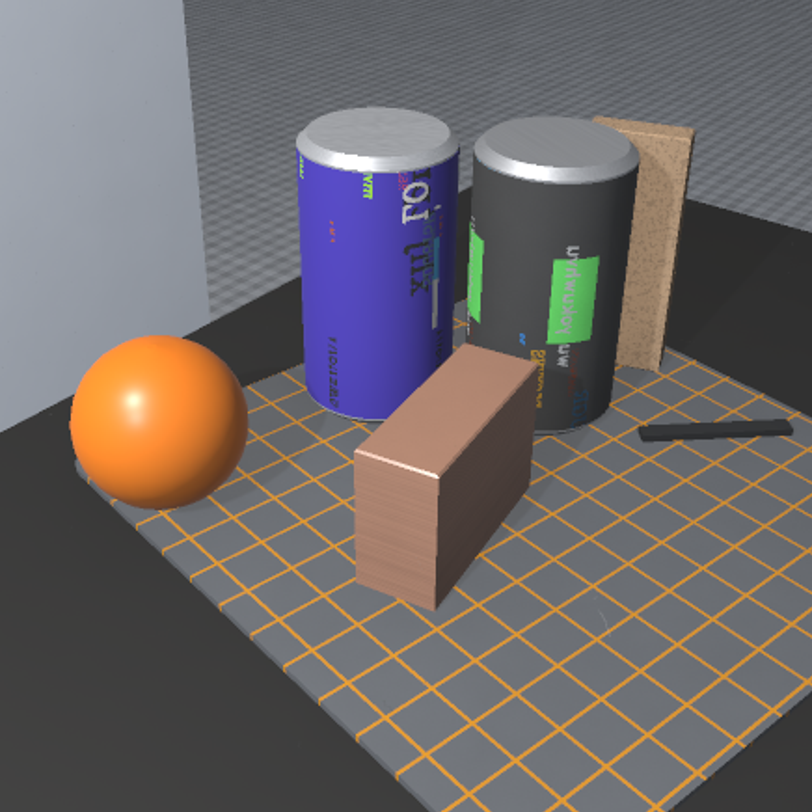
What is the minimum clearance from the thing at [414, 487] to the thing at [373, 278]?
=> 4 centimetres.
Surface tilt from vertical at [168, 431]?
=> 27 degrees.
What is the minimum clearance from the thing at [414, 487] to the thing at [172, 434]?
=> 6 centimetres.
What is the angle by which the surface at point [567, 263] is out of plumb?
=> 0 degrees.
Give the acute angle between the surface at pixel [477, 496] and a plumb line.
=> 0 degrees.
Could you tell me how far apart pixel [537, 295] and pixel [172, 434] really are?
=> 15 centimetres.
